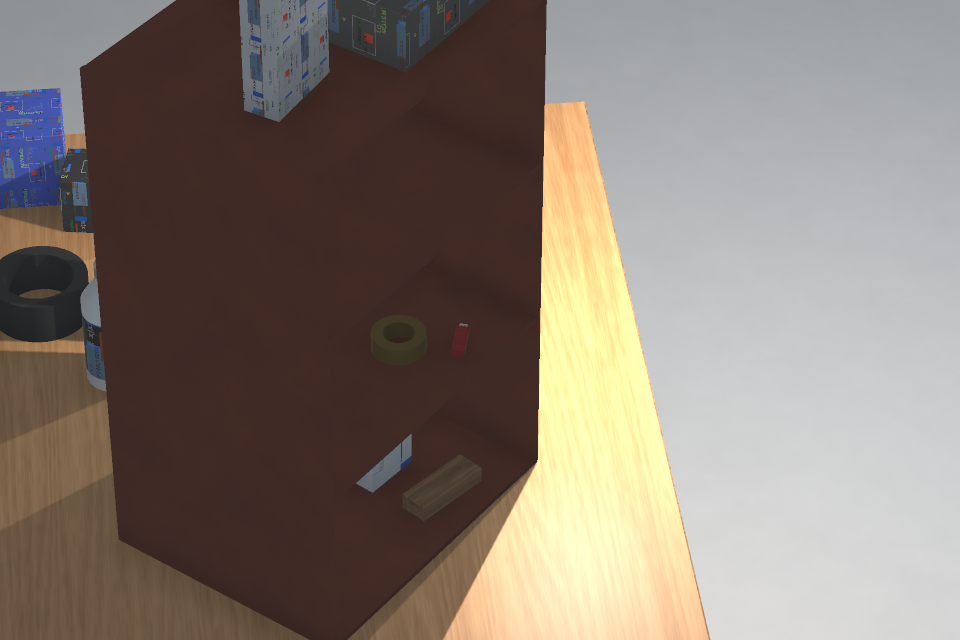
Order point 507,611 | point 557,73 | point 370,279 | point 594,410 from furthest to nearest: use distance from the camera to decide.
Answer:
point 557,73 > point 594,410 > point 507,611 > point 370,279

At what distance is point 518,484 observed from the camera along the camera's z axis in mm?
3613

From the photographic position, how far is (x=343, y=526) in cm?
355.4

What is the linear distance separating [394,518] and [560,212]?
544 mm

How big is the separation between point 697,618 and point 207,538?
0.486m

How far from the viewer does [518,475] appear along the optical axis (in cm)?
361.6

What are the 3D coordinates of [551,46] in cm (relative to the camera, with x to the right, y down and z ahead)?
(10.8, -41.3, 532.6)

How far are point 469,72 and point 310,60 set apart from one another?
0.938 feet

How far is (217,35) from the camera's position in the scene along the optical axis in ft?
10.565

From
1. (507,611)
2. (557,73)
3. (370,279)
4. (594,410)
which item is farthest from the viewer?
(557,73)

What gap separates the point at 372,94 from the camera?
3.150 metres

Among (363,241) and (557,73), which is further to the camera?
(557,73)

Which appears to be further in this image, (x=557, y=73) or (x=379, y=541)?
(x=557, y=73)

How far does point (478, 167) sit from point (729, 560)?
120.4 cm

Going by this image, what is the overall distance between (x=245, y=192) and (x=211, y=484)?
385 millimetres

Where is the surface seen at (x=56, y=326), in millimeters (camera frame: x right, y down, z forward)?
(-453, 7, 3777)

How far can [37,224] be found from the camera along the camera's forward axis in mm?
3944

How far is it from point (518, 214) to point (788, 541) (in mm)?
1160

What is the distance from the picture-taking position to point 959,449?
462.1cm

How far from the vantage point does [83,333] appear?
145.76 inches

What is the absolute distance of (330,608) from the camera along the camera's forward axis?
11.118 ft

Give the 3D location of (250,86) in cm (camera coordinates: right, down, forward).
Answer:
(-20.2, -20.6, 310.9)
